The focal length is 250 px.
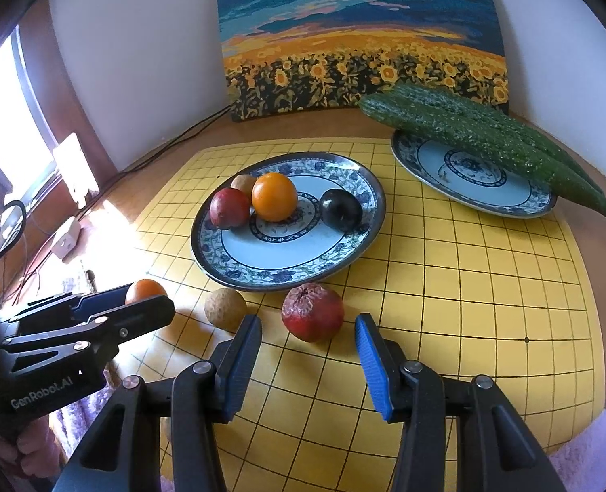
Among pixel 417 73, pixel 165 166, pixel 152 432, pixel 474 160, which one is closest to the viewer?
pixel 152 432

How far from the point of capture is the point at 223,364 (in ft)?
0.257

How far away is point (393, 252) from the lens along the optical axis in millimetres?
152

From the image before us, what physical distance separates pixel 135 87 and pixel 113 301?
18.57 inches

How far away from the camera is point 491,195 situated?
16.0 cm

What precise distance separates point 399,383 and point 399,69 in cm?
40.6

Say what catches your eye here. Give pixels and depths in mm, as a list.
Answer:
- red fruit (312, 312): 107 mm
- tan fruit (225, 310): 126 mm

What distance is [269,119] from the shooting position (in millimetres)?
371

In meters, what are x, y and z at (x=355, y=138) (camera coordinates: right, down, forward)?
(0.059, -0.124, 0.262)

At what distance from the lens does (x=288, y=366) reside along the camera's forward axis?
11.9cm

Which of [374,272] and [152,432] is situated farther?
[374,272]

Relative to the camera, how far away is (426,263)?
0.141 m

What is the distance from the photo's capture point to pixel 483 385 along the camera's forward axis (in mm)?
52

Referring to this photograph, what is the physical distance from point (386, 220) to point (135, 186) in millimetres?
386

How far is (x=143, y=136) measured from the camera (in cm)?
41.7

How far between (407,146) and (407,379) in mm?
217

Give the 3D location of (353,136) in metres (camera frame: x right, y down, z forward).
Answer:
(0.060, -0.131, 0.273)

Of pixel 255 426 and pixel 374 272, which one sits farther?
pixel 374 272
